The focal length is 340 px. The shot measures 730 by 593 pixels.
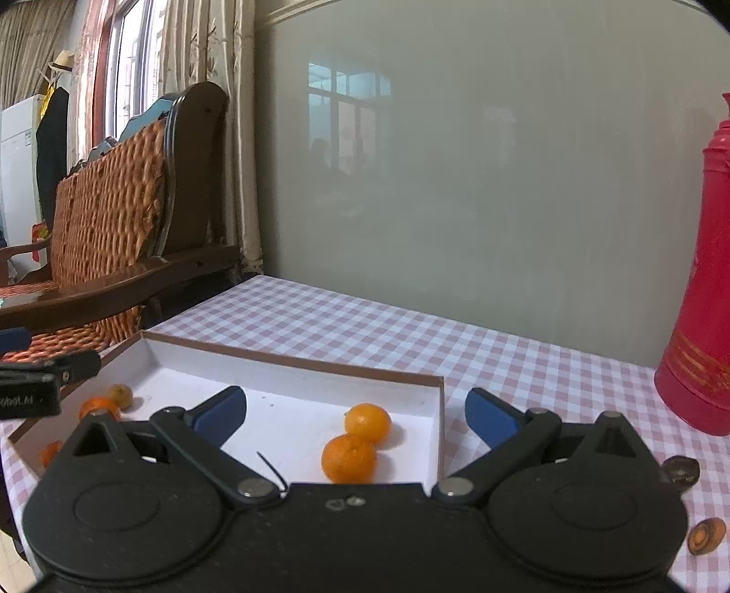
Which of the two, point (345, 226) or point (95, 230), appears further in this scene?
point (95, 230)

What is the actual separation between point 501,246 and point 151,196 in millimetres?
596

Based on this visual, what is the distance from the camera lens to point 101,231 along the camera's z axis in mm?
687

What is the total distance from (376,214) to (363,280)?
11.6 cm

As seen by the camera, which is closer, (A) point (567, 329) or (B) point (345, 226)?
(A) point (567, 329)

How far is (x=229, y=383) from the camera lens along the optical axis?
0.318 metres

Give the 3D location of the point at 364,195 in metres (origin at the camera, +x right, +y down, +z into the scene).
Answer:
(0.010, -0.181, 0.521)

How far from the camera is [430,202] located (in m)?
0.465

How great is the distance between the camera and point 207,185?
0.568 m

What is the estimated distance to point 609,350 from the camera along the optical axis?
379mm

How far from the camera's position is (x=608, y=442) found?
70mm

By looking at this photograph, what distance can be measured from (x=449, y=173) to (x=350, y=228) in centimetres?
19.3

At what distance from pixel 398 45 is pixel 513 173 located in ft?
0.858

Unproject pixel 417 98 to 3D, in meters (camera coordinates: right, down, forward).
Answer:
(0.085, -0.304, 0.416)

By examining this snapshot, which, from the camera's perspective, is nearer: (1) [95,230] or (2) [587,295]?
(2) [587,295]

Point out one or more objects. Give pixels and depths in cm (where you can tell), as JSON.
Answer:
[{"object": "red thermos", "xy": [698, 292]}, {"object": "carrot slice", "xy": [706, 535]}, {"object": "checked tablecloth", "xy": [365, 329], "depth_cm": 44.0}, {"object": "tray", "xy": [292, 361], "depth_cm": 29.4}]

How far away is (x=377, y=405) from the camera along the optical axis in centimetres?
28.1

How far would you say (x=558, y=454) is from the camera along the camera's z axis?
76 millimetres
